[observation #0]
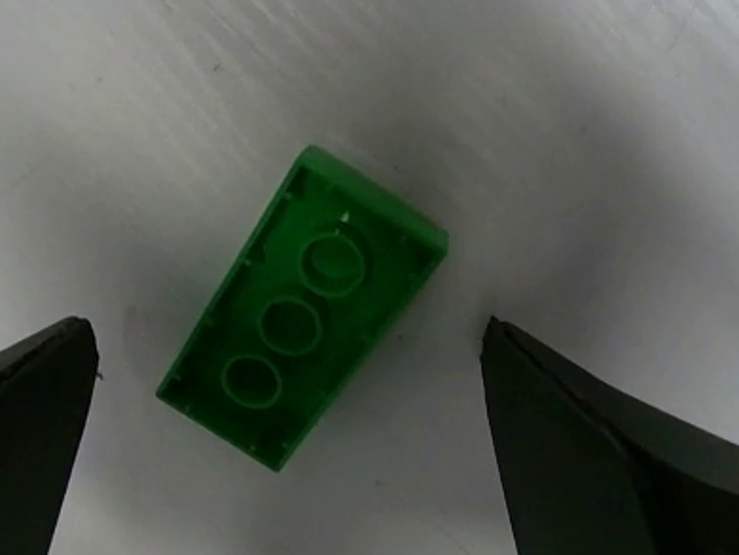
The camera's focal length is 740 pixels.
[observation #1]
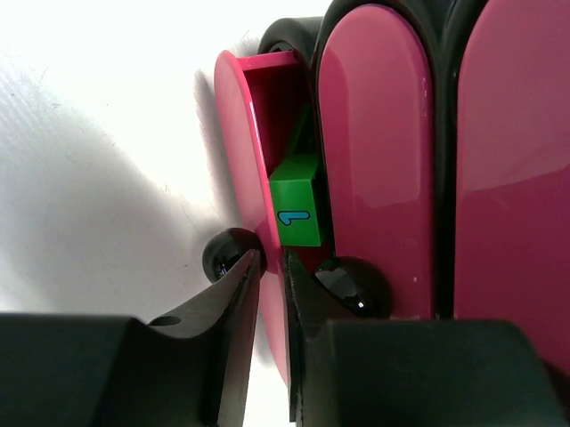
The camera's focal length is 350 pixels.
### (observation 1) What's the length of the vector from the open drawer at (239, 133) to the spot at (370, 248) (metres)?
0.071 metres.

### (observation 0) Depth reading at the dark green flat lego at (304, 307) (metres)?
0.144 metres.

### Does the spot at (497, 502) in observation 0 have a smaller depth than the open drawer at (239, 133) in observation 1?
No.

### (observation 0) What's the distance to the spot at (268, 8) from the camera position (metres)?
0.130 metres.

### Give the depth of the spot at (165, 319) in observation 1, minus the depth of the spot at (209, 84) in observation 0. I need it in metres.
-0.061 metres.

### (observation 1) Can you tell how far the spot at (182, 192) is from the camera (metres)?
0.179 metres.

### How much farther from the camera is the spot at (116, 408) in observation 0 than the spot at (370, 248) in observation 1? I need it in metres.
0.059 metres.

